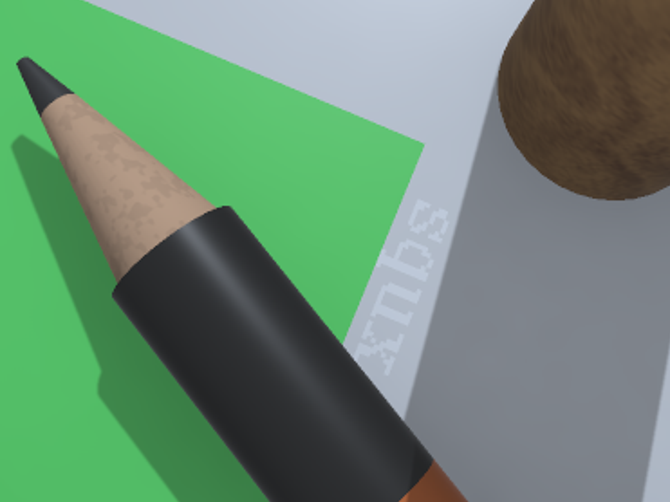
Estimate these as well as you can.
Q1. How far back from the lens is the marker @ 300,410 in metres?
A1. 0.10 m

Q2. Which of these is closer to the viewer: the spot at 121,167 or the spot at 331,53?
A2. the spot at 121,167

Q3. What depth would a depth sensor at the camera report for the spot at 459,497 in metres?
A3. 0.10 m

